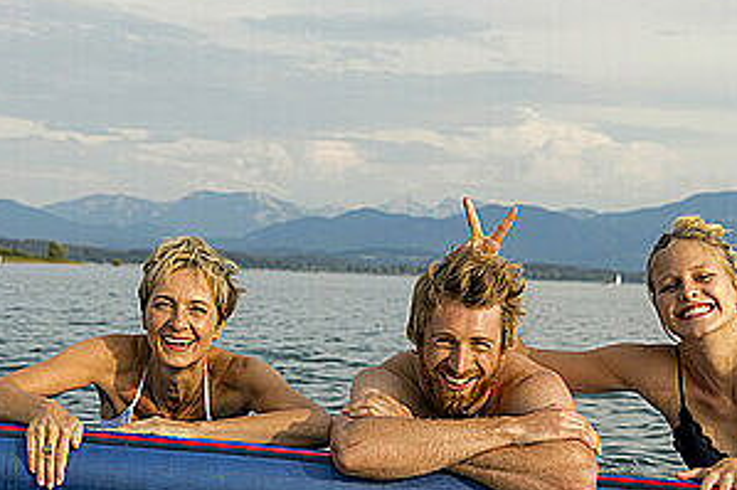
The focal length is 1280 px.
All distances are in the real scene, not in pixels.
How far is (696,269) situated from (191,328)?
248cm

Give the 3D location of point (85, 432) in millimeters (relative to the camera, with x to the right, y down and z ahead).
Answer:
(-1461, 967, 6586)

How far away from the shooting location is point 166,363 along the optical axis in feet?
21.6

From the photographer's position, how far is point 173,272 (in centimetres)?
630

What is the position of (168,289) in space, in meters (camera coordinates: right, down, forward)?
(-0.98, 0.22, 6.32)

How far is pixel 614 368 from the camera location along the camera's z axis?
669 centimetres

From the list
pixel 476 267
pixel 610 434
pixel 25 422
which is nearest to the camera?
pixel 476 267

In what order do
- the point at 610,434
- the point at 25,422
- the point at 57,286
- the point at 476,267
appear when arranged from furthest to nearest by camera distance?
the point at 57,286 > the point at 610,434 > the point at 25,422 > the point at 476,267

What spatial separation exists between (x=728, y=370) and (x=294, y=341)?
20301 millimetres

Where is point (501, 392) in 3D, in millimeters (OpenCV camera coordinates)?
(624, 694, 5985)

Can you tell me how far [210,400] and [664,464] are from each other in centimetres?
520

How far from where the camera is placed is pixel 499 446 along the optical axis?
577 cm

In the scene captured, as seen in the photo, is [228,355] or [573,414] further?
[228,355]

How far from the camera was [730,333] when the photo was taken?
20.6 feet

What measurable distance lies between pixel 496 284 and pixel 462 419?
752 millimetres

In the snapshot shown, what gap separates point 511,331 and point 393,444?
0.75m

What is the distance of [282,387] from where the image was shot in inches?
272

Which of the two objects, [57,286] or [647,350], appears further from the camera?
[57,286]

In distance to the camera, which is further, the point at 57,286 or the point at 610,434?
the point at 57,286

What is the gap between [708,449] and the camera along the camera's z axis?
6.65 metres

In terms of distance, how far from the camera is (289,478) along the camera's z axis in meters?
6.28

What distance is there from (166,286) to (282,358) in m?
14.9

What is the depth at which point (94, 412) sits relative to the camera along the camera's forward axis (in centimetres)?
1331
